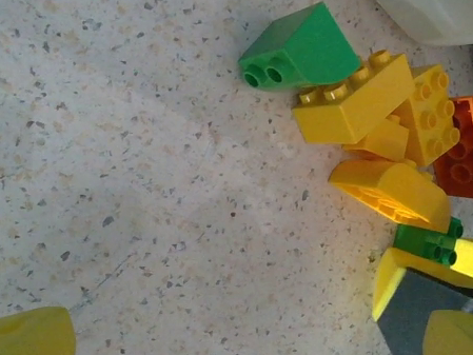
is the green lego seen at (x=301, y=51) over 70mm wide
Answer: no
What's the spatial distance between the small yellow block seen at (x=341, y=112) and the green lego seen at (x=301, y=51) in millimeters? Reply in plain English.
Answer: 31mm
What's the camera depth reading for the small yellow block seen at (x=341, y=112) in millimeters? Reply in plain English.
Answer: It's about 168mm away.
